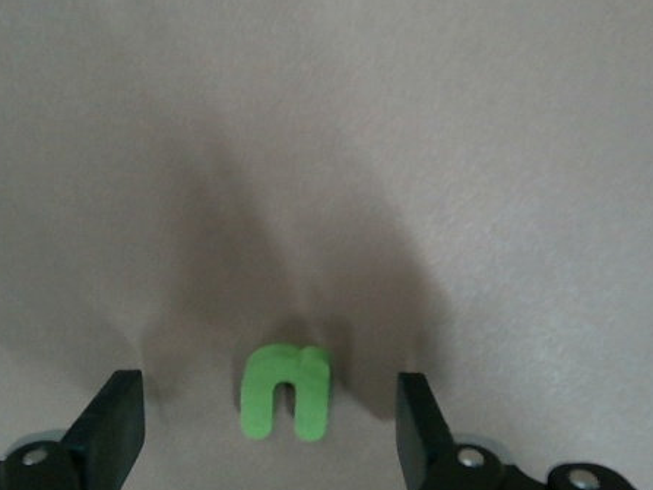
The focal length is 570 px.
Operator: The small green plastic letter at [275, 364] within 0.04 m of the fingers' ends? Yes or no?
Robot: Yes
